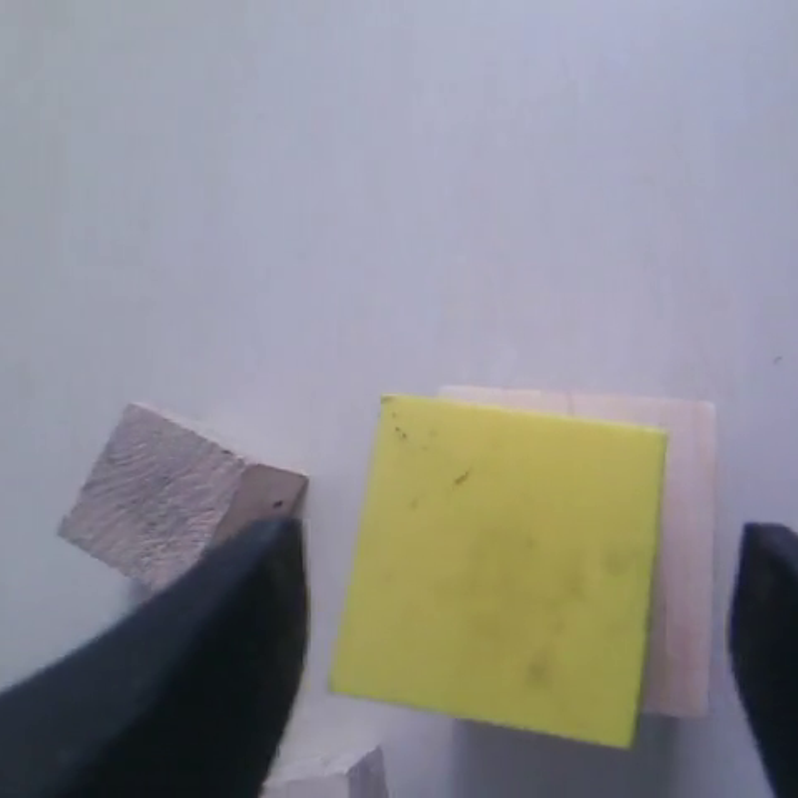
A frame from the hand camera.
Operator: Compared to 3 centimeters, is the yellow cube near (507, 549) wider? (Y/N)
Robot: Y.
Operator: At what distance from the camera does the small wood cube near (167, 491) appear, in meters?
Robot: About 0.263 meters.
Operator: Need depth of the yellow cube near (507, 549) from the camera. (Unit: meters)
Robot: About 0.158 meters.
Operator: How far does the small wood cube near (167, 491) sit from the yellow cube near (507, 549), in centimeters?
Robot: About 15.2 centimeters.
